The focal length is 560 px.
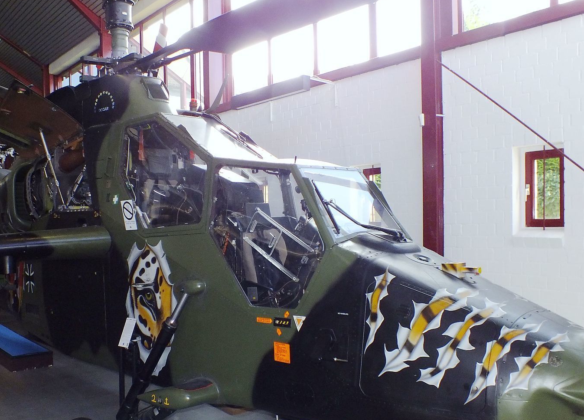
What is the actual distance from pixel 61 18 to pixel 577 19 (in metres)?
13.4

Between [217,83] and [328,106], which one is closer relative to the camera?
[328,106]

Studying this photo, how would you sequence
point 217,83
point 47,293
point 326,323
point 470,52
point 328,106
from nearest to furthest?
point 326,323 < point 47,293 < point 470,52 < point 328,106 < point 217,83

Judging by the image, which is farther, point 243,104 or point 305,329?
point 243,104

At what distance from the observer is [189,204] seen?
3750 mm

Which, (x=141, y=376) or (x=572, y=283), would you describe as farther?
(x=572, y=283)

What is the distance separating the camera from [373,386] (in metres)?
2.68

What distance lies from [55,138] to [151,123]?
1.40 m

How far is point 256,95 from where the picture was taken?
604 centimetres

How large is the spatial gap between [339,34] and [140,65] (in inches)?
167

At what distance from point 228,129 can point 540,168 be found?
348cm

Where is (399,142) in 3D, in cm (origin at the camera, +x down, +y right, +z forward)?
(-85, 135, 703)

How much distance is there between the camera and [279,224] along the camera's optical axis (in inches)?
133

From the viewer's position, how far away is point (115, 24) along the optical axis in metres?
5.05

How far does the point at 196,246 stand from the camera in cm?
347

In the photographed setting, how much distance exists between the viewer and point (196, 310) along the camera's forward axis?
349 centimetres

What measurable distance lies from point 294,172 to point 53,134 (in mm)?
2682

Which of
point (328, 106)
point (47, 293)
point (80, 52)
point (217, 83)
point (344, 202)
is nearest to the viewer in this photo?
point (344, 202)

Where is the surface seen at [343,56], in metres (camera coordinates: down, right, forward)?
(-2.20, 0.73, 8.05)

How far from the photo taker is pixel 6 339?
7557 millimetres

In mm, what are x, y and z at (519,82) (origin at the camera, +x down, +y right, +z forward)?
(-1312, 2335, 5783)

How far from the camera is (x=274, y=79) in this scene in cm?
944

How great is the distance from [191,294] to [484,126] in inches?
161
